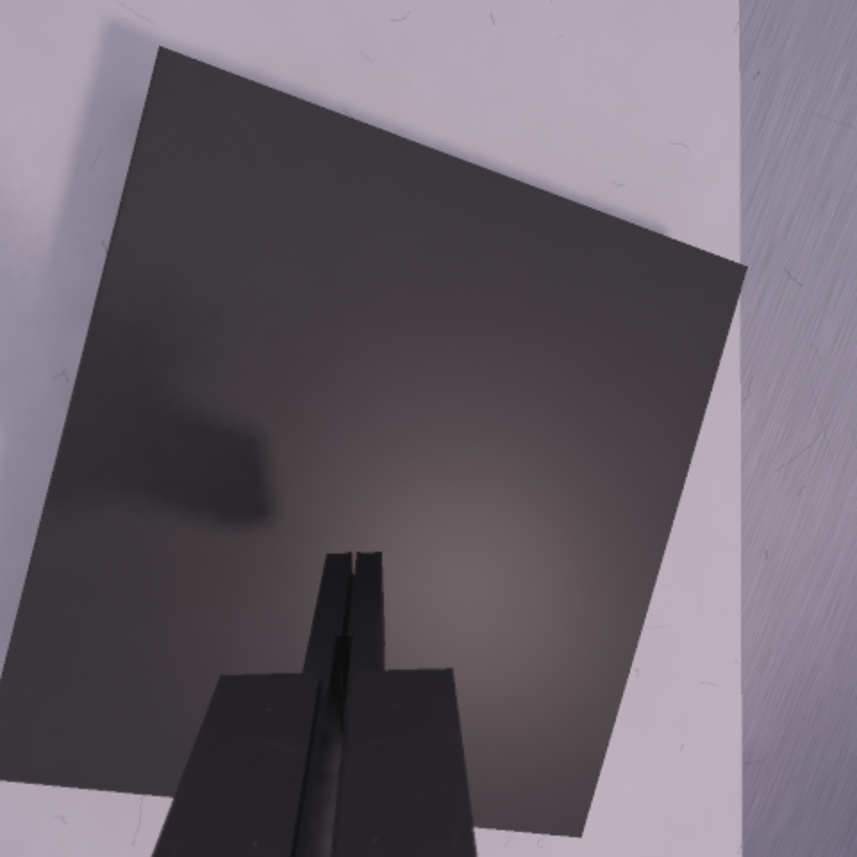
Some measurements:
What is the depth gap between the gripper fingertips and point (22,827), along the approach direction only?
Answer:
Around 3.9 cm
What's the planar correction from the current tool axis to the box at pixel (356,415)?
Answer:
0.2 cm to the left, then 2.7 cm up
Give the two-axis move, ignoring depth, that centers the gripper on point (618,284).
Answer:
7.1 cm to the right, then 5.8 cm up
